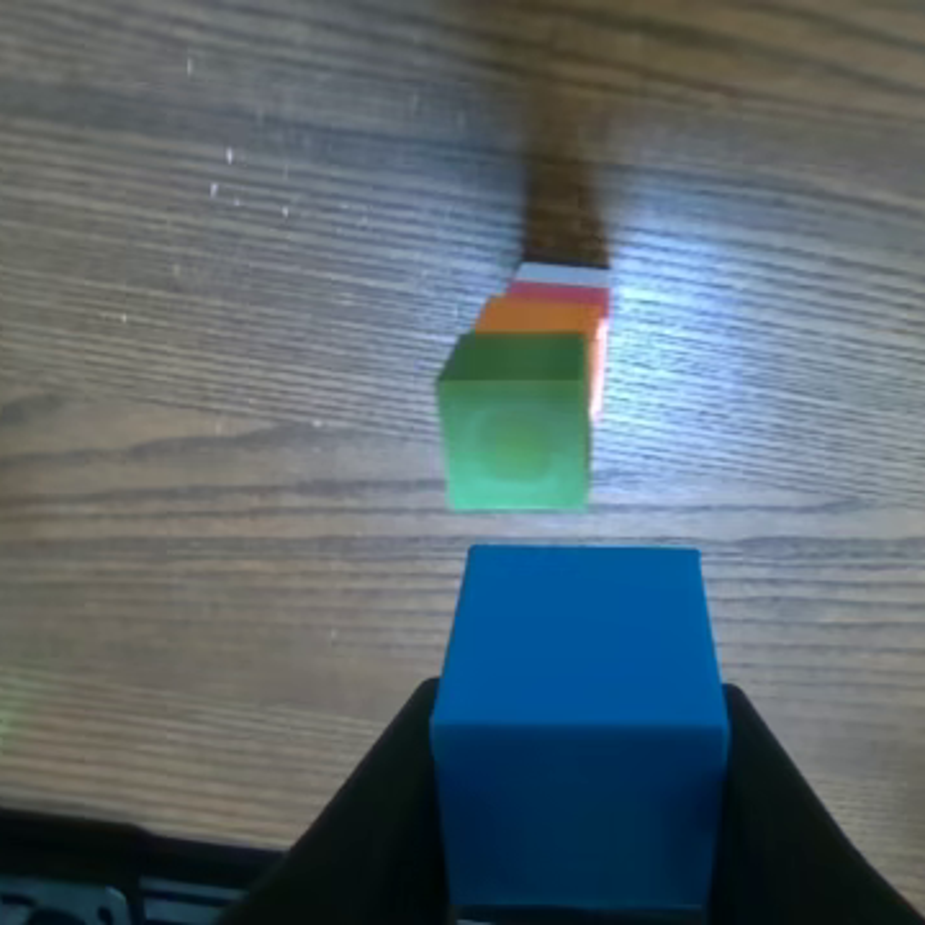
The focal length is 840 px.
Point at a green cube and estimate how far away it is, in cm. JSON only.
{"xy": [512, 386], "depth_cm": 14.7}
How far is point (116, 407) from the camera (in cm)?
26.6
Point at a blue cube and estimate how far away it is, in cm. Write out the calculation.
Location: (592, 844)
Opposite edges: (432, 725), (728, 730)
Size in pixels = √((728 - 432)² + (730 - 725)²) = 296 px
Actual size ≈ 2.6 cm
Depth = focal length · actual size / size in pixels = 840 · 2.6 / 296 = 7.4 cm
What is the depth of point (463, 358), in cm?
15.7
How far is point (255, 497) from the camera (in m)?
0.277
